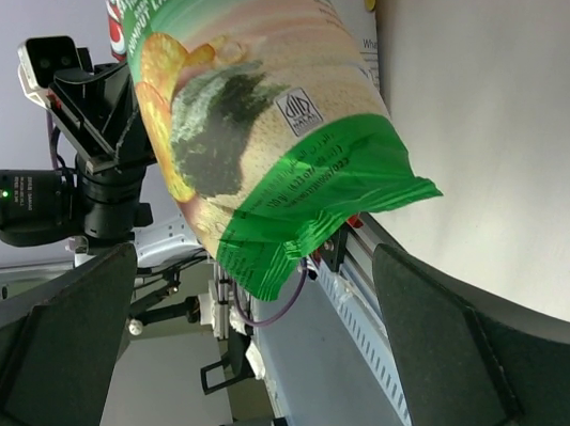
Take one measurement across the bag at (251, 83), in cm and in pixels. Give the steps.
Actual size ≈ 9.4 cm
Edge pixels: (151, 140), (346, 30)
Size in the image = sqrt((346 - 151)^2 + (140 - 30)^2) = 224 px
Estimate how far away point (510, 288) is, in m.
0.250
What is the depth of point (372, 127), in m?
0.140
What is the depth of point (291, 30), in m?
0.153
